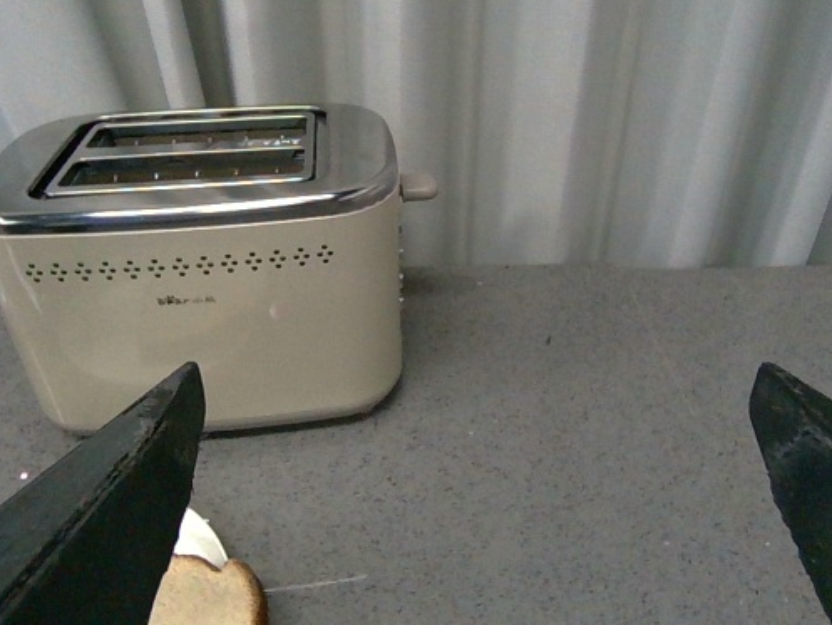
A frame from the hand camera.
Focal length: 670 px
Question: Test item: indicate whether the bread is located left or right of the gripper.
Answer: Left.

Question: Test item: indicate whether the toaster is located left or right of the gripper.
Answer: Left.

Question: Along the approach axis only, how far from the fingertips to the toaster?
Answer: 23.4 cm.

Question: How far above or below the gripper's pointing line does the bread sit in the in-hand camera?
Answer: Down by 25.0 cm.

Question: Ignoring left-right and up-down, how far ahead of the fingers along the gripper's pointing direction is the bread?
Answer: 11.8 cm.

